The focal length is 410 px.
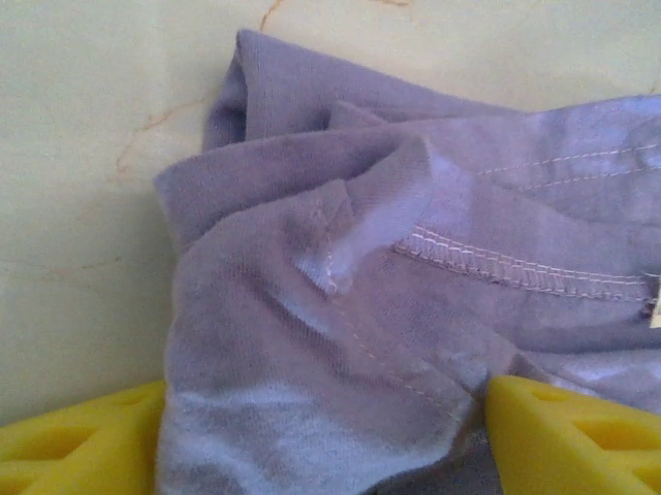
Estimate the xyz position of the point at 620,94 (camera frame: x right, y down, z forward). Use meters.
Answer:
(0.127, -0.067, 0.177)

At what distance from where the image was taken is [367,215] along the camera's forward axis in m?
0.079

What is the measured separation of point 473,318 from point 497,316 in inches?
0.50

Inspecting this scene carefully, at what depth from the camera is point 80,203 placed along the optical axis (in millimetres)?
82

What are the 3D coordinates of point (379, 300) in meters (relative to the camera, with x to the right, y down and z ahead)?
(0.010, 0.012, 0.088)

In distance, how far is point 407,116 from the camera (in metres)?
0.109

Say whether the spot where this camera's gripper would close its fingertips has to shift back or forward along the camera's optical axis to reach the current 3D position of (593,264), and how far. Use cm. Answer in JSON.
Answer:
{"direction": "forward", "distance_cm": 3.6}

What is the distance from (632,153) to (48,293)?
183 mm

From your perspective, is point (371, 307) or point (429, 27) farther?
point (429, 27)

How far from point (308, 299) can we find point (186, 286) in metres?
0.021

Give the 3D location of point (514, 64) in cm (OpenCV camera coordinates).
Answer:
(6.5, -6.5, 14.3)

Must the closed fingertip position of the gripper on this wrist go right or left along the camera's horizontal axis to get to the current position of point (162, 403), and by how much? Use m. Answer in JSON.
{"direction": "left", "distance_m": 0.035}

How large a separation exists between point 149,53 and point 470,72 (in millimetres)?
98

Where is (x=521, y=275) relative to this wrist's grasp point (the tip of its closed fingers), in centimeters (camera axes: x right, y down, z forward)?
(5.2, -2.7, 2.0)

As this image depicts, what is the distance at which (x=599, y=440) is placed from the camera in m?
0.072

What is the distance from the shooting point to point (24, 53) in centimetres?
7.7

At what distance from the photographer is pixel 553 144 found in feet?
0.440

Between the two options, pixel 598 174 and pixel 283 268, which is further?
pixel 598 174

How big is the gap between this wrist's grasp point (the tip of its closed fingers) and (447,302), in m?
0.035

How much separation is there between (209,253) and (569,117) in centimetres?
13.0

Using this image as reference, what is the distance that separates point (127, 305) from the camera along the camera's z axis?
8.7 cm

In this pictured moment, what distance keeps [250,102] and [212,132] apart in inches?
0.44

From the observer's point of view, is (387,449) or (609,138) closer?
(387,449)

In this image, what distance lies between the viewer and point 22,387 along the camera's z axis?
0.257ft

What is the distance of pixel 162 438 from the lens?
0.068 m
